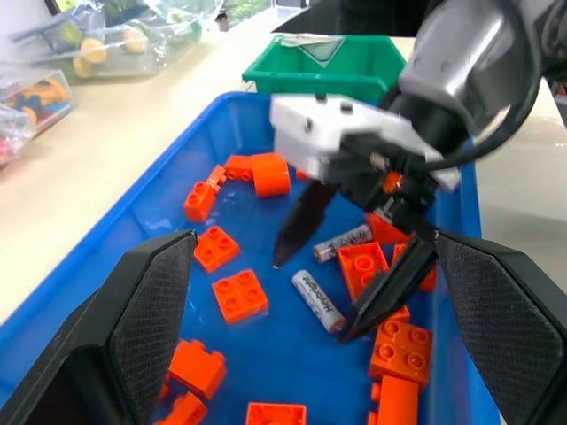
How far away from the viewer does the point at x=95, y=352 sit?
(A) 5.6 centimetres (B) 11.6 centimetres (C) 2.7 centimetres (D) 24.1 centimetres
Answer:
(A)
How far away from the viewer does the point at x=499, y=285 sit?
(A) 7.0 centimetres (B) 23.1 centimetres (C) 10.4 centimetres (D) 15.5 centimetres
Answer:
(A)
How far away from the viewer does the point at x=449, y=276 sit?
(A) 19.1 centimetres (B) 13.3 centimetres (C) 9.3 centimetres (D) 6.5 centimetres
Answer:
(C)
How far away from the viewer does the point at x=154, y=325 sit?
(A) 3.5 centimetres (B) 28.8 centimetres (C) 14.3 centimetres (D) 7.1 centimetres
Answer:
(D)
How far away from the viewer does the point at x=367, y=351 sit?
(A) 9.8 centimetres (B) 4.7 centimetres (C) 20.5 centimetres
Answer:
(C)
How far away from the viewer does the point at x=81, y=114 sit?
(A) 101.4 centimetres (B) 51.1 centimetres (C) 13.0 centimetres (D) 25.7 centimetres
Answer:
(B)
